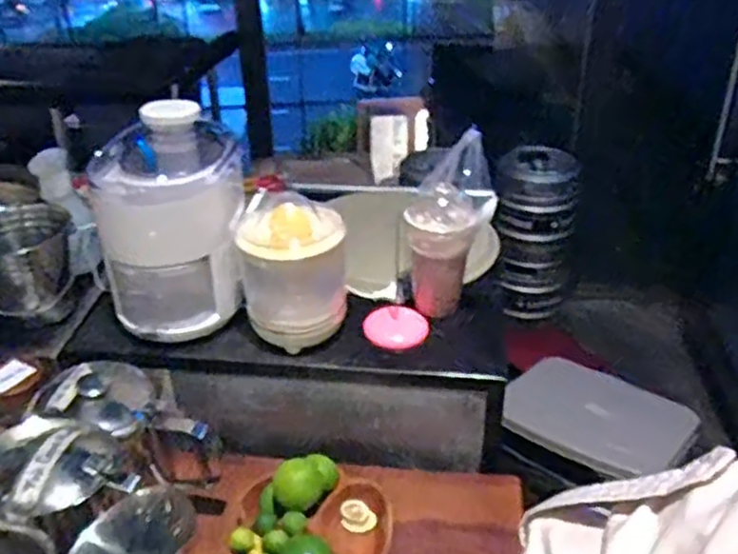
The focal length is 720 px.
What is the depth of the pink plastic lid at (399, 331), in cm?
96.8
